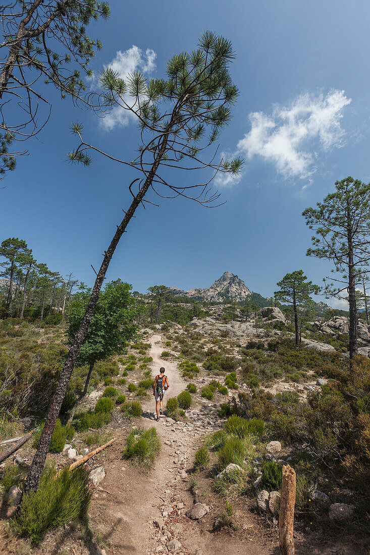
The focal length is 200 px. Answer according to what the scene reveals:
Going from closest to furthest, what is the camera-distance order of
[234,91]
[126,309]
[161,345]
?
[234,91] < [126,309] < [161,345]

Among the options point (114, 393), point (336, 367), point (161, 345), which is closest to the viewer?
point (114, 393)

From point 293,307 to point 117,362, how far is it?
21.7 m

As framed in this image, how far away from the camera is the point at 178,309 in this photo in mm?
60094

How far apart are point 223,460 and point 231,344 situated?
22.9m

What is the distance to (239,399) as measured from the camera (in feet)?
33.3

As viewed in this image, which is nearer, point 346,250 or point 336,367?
point 346,250

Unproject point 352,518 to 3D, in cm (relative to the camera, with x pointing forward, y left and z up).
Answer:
(276, -231, -333)

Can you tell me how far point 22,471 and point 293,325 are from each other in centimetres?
4289

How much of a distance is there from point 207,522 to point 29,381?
5903 mm

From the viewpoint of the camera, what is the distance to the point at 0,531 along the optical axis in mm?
2535

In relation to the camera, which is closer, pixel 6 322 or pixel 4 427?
pixel 4 427

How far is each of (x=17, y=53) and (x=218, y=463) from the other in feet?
31.5

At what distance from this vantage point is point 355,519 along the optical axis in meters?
2.75

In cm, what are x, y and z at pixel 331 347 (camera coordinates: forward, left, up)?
(2478, -1815, -870)

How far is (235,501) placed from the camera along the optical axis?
3795mm

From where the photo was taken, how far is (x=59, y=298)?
57.4 meters

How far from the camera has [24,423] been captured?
5.54 m

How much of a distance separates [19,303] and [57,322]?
11.0m

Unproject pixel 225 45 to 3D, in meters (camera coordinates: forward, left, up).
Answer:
(3.53, -0.71, 4.09)

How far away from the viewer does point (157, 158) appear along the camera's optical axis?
4262mm

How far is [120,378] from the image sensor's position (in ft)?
41.3

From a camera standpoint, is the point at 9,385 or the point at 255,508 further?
the point at 9,385
